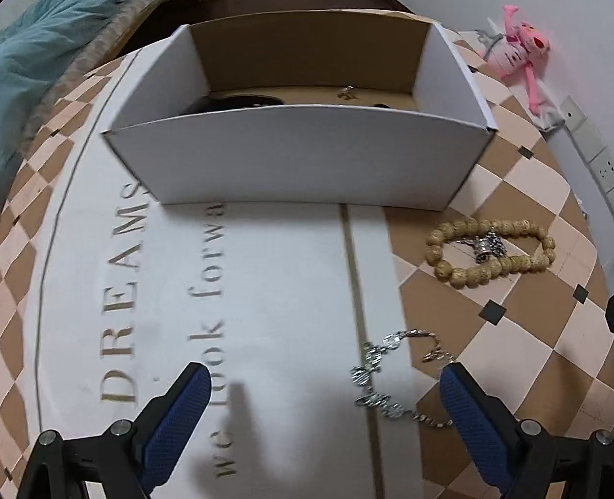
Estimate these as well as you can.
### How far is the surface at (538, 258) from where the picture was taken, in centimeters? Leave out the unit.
14

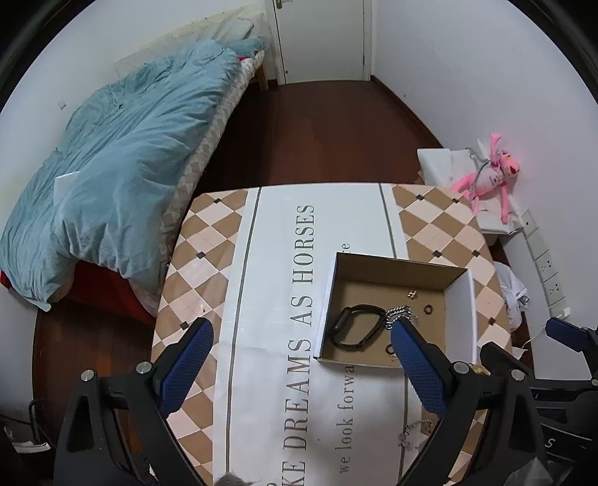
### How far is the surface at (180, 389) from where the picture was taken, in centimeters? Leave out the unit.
7

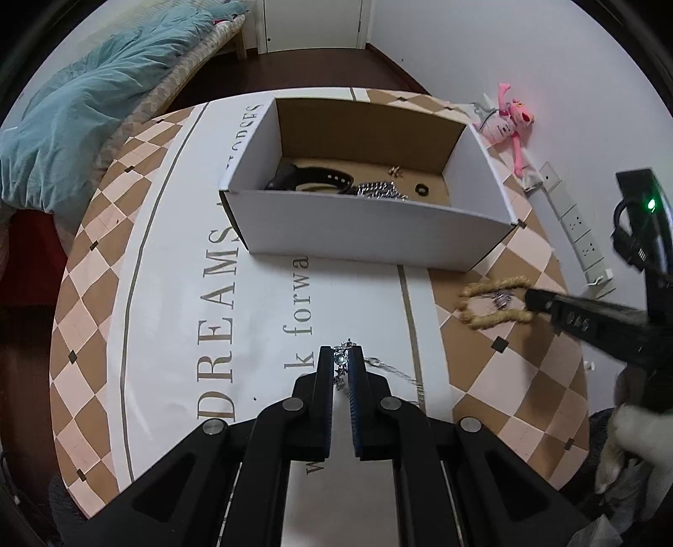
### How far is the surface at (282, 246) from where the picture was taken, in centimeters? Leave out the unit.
18

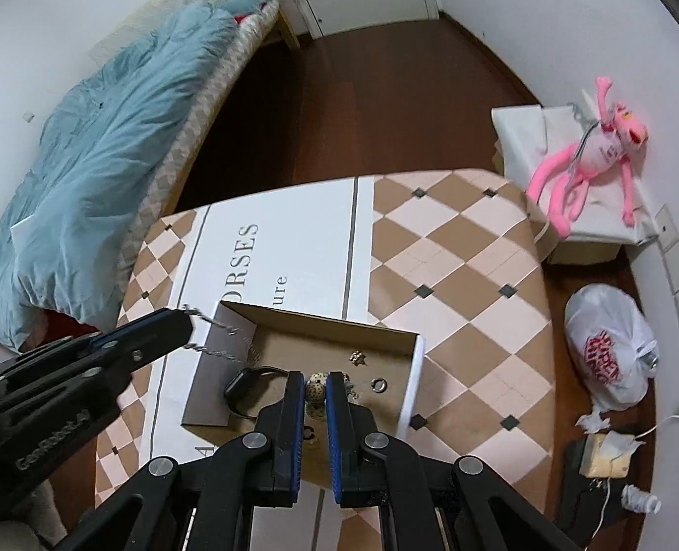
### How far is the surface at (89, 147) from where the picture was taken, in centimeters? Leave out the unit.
61

